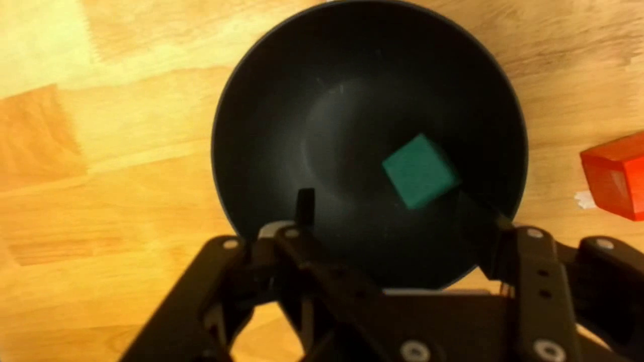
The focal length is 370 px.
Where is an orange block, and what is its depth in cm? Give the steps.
Position in the image: (614, 160)
Endpoints: (612, 141), (612, 212)
Size in pixels = 212 - 141 = 71 px
Real size ≈ 4.4 cm
Depth = focal length × real size / size in pixels = 370 × 4.4 / 71 = 22.9 cm
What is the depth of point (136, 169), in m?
0.316
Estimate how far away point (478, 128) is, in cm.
21.5
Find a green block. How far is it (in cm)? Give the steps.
Position in the image: (421, 172)
Endpoints: (404, 145), (436, 197)
Size in pixels = √((436 - 404)² + (197 - 145)²) = 61 px
Real size ≈ 3.8 cm
Depth = focal length × real size / size in pixels = 370 × 3.8 / 61 = 23.0 cm
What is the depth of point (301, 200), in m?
0.146
